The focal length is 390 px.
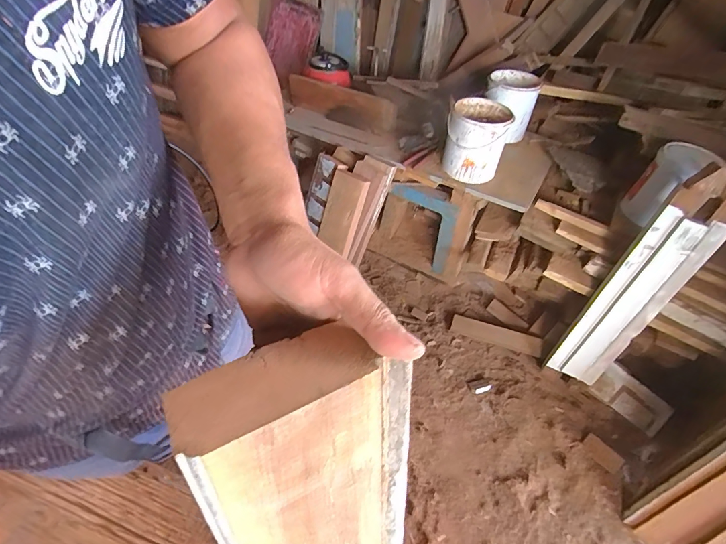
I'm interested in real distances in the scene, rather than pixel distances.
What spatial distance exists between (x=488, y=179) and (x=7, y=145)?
3.837 ft

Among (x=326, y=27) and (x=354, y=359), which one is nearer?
(x=354, y=359)

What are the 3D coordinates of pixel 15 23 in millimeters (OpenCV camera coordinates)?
(-144, -103, 161)

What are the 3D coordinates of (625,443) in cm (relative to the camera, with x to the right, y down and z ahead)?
(83.9, 54.6, 124.2)

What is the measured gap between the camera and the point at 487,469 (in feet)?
3.92

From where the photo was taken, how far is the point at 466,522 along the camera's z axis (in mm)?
1112

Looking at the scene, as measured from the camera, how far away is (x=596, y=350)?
1212 millimetres

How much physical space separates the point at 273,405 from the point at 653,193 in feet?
4.20

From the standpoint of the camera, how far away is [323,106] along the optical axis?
4.966ft

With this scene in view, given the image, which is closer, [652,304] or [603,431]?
[652,304]

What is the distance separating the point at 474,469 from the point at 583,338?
53.2 centimetres

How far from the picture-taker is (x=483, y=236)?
1375 millimetres

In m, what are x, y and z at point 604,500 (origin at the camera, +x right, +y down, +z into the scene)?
(0.711, 0.674, 1.146)

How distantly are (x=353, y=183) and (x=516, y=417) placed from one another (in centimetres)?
94.6

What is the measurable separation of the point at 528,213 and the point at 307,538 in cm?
122.1

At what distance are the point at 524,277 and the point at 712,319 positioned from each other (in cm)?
50.2

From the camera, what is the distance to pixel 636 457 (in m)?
1.22

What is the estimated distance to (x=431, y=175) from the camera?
126.2cm

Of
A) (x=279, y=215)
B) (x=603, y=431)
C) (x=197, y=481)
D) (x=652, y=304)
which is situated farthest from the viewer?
(x=603, y=431)

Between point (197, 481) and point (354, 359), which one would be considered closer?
point (197, 481)

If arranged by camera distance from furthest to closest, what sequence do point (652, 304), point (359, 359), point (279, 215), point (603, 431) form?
1. point (603, 431)
2. point (652, 304)
3. point (279, 215)
4. point (359, 359)

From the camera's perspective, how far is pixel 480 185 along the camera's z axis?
3.935 ft

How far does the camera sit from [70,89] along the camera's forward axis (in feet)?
0.62
